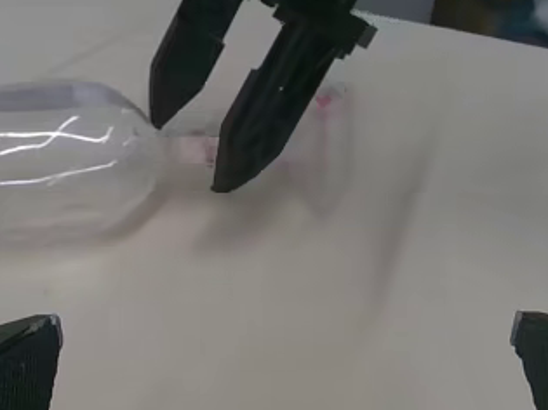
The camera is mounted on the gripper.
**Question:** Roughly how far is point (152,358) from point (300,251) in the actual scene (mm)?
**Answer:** 92 millimetres

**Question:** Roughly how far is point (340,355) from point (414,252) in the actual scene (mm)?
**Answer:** 81 millimetres

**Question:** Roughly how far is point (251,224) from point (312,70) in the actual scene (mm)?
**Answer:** 80 millimetres

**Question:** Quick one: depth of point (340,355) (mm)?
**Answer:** 252 millimetres

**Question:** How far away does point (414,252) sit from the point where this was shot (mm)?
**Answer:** 314 millimetres

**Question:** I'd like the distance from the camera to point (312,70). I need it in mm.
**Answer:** 276 millimetres

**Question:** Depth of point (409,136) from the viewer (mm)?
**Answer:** 416 millimetres

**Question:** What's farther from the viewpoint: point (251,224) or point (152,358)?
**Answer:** point (251,224)

